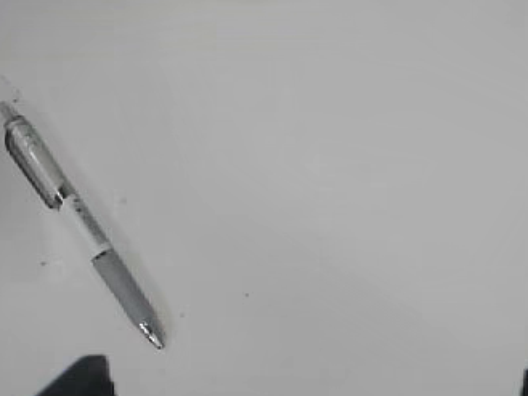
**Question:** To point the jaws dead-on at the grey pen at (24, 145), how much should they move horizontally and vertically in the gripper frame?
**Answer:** Left: 14.1 centimeters, then down: 6.2 centimeters

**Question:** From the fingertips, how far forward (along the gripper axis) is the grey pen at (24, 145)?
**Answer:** 28.1 centimeters

